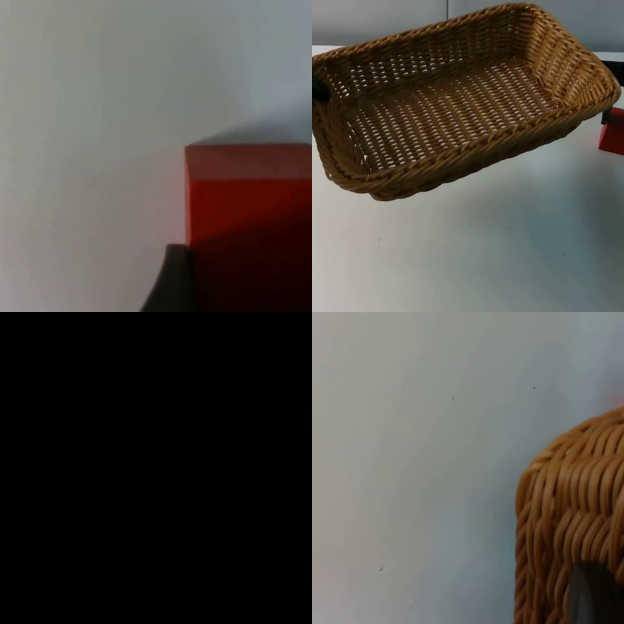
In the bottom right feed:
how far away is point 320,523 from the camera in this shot 231 mm
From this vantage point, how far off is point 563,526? 122 mm
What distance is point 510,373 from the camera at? 331 mm
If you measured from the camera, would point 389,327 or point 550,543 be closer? point 550,543
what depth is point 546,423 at 381 mm
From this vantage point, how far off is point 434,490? 290 mm
